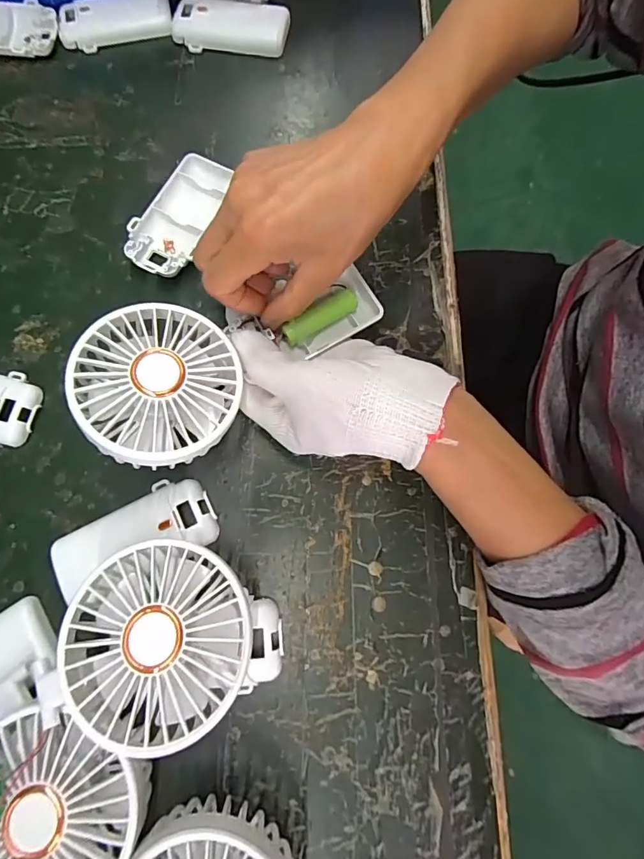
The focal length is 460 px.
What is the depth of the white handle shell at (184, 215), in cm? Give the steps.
Edges: (202, 156), (143, 270)
Actual size ~ 9.2 cm
Size in the image = sqrt((202 - 143)**2 + (270 - 156)**2) = 128 px
Distance = focal length * actual size / size in the image = 460 * 9.2 / 128 = 33.1 cm
